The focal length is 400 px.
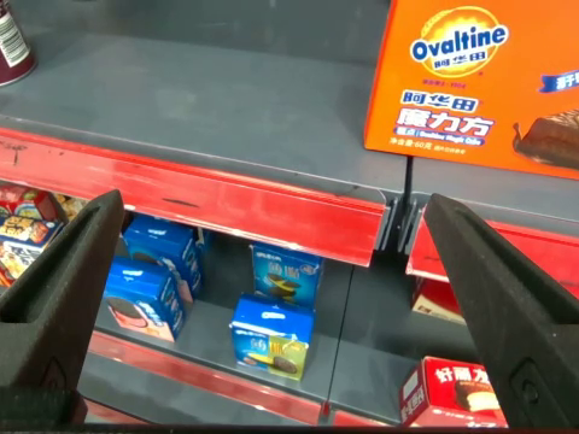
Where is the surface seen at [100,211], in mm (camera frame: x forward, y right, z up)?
(102, -51, 1)

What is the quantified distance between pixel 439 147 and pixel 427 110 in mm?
26

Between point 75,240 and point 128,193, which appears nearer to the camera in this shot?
point 75,240

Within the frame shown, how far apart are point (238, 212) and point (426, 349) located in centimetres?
43.7

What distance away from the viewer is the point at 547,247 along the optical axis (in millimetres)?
217

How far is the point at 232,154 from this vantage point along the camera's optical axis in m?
0.251

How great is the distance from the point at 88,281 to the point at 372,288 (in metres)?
0.579

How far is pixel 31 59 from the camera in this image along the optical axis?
320mm

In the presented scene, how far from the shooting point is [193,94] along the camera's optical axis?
298 mm

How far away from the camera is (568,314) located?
3.37 inches

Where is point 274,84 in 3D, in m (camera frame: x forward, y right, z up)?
(0.306, -0.012, 0.102)

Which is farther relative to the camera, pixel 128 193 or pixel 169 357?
pixel 169 357

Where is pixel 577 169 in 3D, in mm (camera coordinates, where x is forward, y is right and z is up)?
(231, 154, 26)

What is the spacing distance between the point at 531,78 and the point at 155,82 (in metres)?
0.252

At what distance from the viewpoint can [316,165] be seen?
0.804 feet

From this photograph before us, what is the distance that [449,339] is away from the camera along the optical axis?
1.935 feet

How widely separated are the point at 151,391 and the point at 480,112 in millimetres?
674

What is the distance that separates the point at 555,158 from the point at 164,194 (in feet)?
0.755

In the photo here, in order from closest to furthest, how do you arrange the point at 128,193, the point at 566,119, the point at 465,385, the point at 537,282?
the point at 537,282, the point at 566,119, the point at 128,193, the point at 465,385

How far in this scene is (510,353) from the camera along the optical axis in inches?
3.52

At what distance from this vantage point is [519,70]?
0.653ft

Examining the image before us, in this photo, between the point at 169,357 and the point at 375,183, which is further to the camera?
the point at 169,357

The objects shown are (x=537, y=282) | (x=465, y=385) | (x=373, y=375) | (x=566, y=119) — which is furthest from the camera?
(x=373, y=375)
